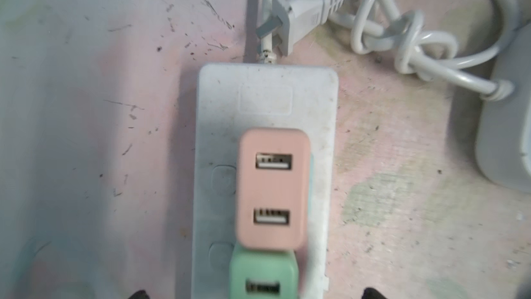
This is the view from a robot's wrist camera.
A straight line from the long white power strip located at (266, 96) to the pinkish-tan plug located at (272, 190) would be 0.06 m long.
